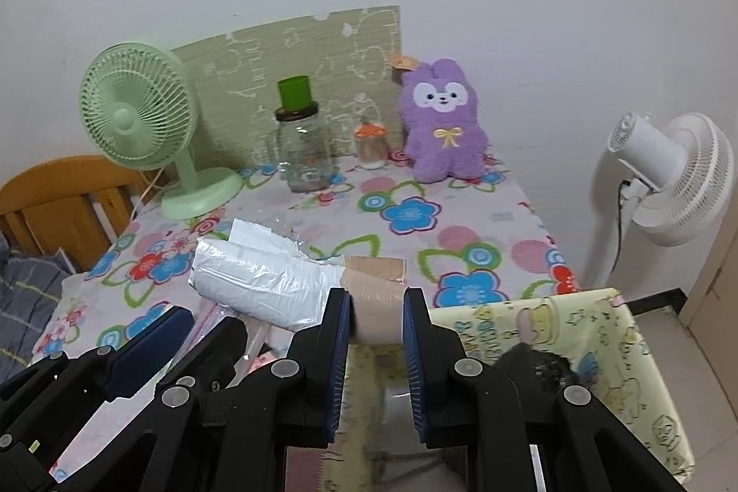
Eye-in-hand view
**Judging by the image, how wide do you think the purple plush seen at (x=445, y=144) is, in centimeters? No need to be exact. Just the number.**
12

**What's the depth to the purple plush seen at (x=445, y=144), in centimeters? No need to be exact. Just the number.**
54

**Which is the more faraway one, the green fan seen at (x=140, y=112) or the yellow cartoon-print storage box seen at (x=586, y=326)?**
green fan

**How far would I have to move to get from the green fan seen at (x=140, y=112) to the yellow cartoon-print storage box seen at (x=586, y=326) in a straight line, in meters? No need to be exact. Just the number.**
0.58

